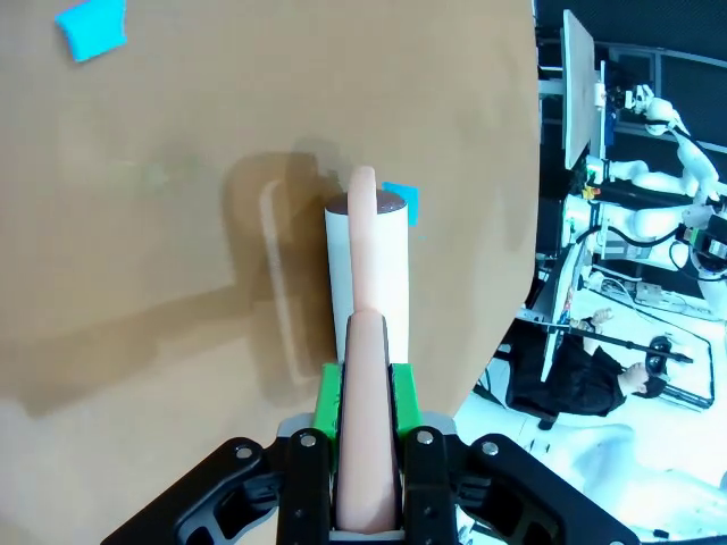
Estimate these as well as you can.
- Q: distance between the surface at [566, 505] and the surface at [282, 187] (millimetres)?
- 169 millimetres
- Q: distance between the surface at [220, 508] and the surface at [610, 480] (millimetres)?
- 651 millimetres
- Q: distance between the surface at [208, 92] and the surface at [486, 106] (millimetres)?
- 320 millimetres
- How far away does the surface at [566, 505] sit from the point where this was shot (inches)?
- 2.9 inches
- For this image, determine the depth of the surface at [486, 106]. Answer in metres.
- 0.382 metres
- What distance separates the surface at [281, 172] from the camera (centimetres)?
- 18.5 centimetres
